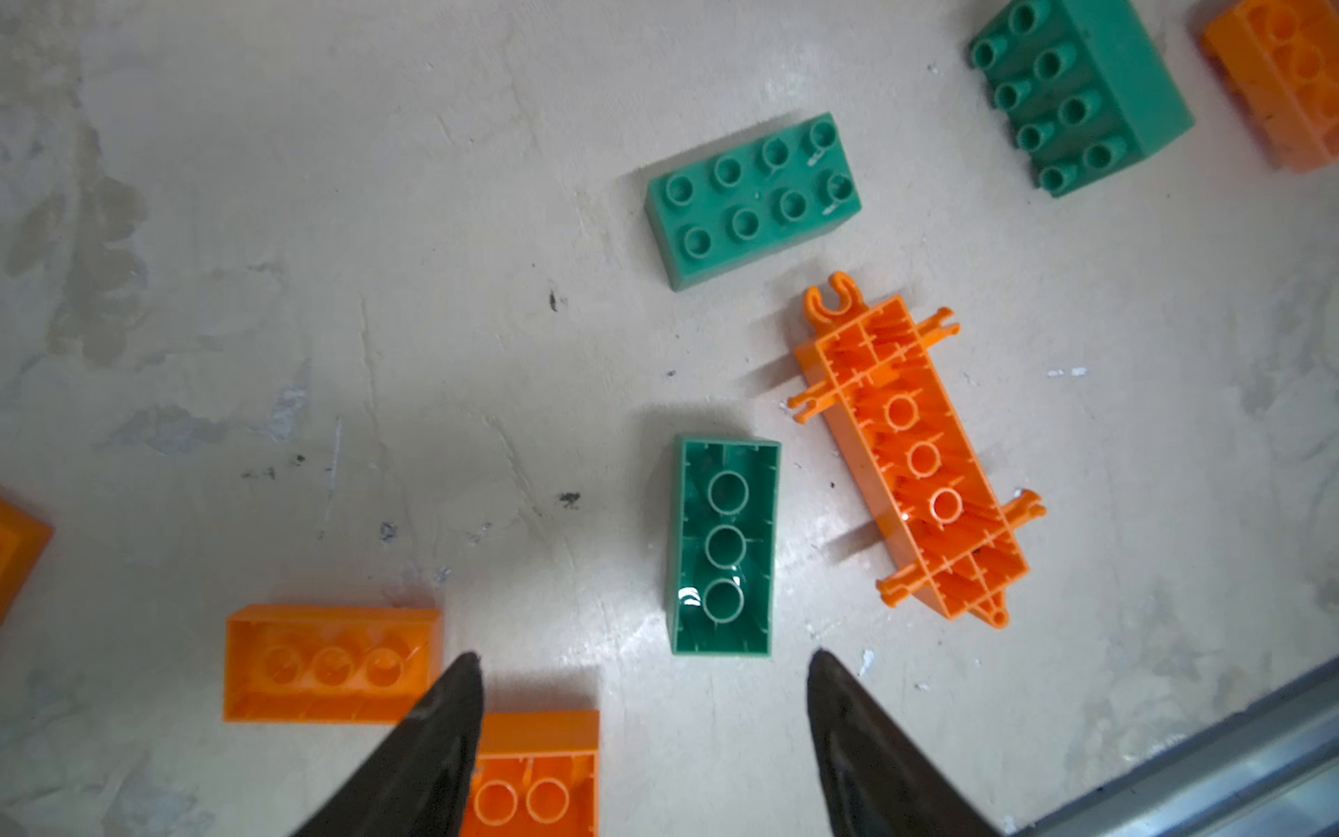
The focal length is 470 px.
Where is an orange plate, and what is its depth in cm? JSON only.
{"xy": [318, 664], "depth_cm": 15.1}
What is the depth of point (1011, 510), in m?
0.155
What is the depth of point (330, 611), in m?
0.155
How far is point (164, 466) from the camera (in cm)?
15.9
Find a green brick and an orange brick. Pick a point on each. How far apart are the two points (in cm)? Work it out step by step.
Green brick: pixel (764, 196), depth: about 15.0 cm
Orange brick: pixel (537, 762), depth: about 14.8 cm
Gap across the image: about 18.3 cm
Depth gap = 15.0 - 14.8 = 0.2 cm
Straight-line distance = sqrt(gap across the image^2 + depth gap^2) = sqrt(18.3^2 + 0.2^2) = 18.3 cm
